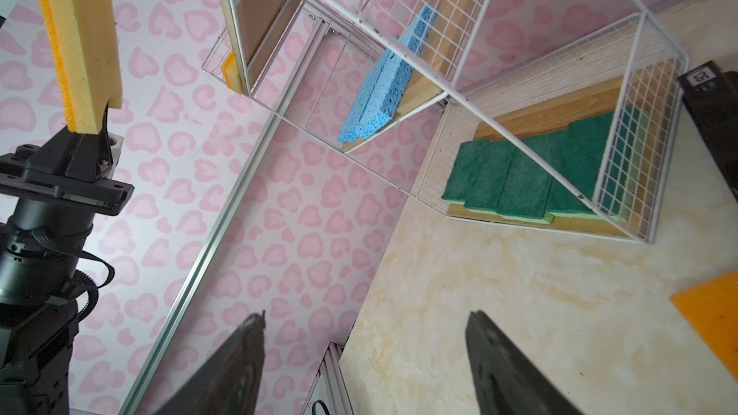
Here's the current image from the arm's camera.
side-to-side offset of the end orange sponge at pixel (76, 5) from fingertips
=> Left 22.1cm
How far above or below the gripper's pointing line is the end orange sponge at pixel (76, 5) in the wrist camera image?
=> Up 10.1cm
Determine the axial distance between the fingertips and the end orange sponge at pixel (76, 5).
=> 18.7cm
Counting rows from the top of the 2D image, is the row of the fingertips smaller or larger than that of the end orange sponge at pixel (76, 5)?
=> Larger
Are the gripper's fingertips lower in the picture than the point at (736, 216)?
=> Yes
